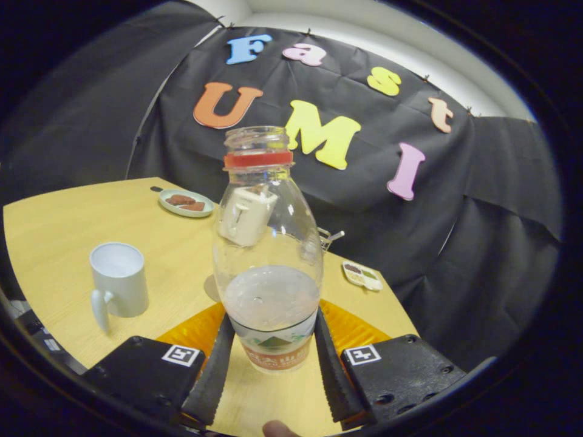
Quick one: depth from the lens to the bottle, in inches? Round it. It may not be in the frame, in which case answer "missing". 3 inches
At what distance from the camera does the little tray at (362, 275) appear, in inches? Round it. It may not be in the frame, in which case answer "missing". 25 inches
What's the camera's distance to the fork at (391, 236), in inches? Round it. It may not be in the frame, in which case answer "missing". missing
